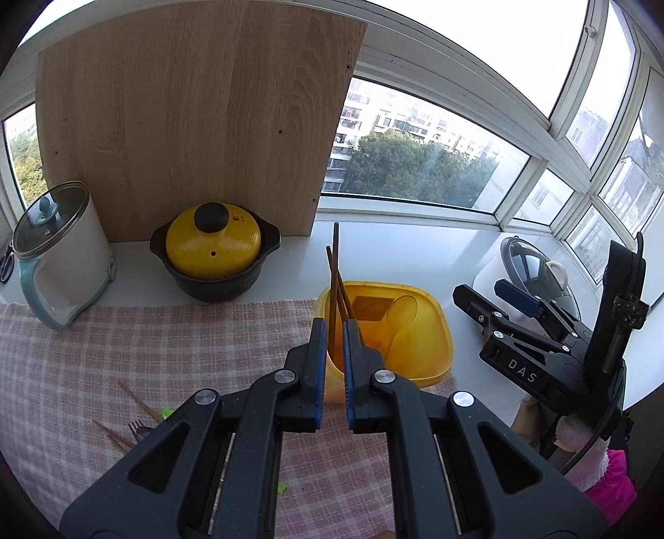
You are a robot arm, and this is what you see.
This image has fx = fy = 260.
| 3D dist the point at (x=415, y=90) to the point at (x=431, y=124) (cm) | 13 |
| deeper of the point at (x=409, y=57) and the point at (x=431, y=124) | point at (x=431, y=124) |
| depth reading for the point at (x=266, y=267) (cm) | 43 |
